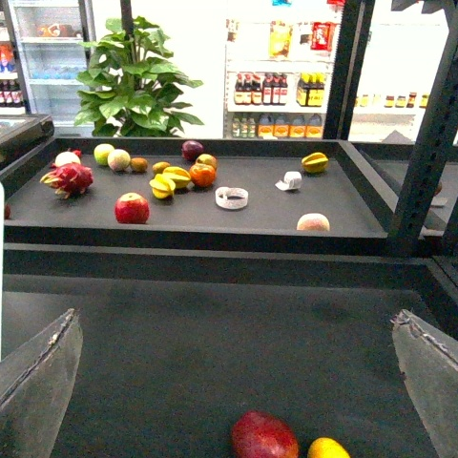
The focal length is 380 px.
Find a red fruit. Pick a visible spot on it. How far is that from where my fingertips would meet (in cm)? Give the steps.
Where the fingertips would meet: pixel (227, 318), depth: about 10.0 cm
Red fruit: pixel (263, 436), depth: about 47.6 cm
Ahead = object depth - fingertip depth = 47.6 - 10.0 = 37.6 cm
Right of the fingertips: about 7.5 cm
Down from the fingertips: about 23.4 cm
Total distance = sqrt(ahead^2 + right^2 + down^2) = sqrt(37.6^2 + 7.5^2 + 23.4^2) = 44.9 cm
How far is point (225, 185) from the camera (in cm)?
125.2
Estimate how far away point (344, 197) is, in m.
1.167
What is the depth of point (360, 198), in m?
1.159
